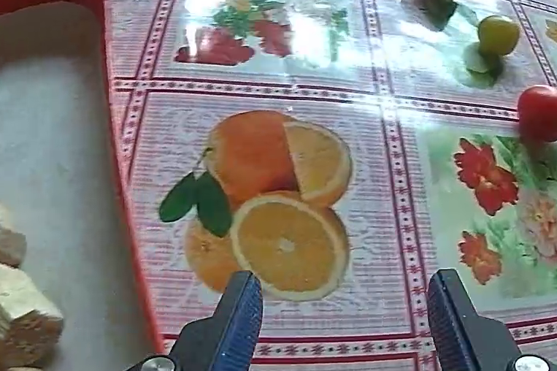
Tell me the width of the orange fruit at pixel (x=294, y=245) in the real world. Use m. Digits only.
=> 0.046
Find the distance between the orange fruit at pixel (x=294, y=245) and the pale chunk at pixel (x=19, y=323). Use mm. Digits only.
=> 110
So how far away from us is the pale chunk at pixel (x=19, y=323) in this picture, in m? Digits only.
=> 0.110
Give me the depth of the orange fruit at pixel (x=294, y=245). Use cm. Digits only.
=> 17.7
